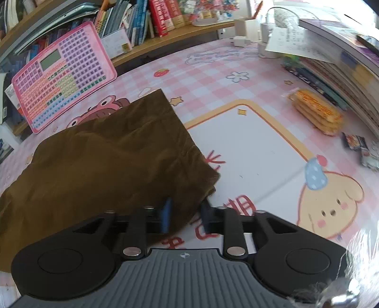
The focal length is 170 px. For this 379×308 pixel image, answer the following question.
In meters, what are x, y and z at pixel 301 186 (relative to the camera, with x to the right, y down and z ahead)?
(0.120, 0.029, 0.150)

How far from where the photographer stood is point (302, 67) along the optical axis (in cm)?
25.7

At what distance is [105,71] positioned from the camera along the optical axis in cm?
40.6

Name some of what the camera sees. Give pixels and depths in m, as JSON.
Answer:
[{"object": "keypad toy", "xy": [64, 85], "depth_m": 0.381}, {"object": "desk mat", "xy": [249, 146], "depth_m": 0.195}, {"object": "garment", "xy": [102, 165], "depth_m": 0.202}]

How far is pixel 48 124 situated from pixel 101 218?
493 mm

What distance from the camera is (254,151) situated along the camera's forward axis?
0.189m

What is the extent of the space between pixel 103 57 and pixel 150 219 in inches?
18.74

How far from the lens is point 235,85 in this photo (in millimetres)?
272

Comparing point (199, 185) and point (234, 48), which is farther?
point (234, 48)

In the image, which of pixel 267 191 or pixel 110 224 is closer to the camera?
pixel 110 224

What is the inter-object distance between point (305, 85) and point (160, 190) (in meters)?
0.297

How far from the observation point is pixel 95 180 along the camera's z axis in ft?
0.614

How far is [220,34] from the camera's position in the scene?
2.210 ft

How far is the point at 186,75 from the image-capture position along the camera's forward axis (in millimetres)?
333

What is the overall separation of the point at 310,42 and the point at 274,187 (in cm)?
25.8

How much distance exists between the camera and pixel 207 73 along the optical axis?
0.319 meters

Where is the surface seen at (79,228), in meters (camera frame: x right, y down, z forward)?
(-0.049, 0.033, 0.069)
